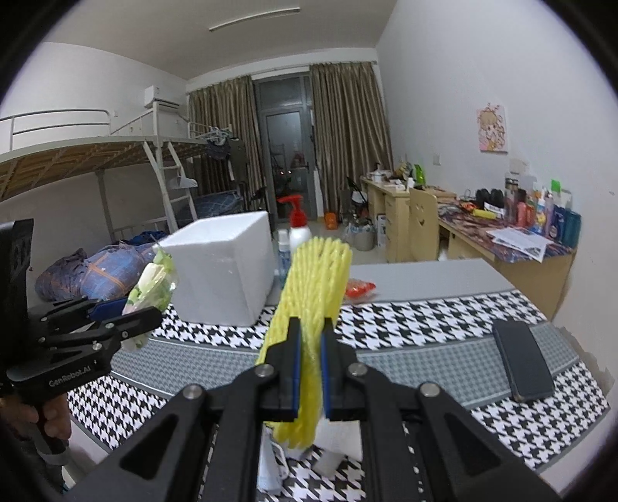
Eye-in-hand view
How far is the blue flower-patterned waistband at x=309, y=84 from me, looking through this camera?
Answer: I'd need a view that shows the blue flower-patterned waistband, and this one doesn't.
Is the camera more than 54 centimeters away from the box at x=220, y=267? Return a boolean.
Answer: False
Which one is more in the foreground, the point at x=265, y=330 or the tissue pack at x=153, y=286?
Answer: Looks like the tissue pack at x=153, y=286.
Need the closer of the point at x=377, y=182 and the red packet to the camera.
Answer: The red packet sits closer.
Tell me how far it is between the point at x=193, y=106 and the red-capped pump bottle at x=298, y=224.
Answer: That's roughly 446.4 centimeters.
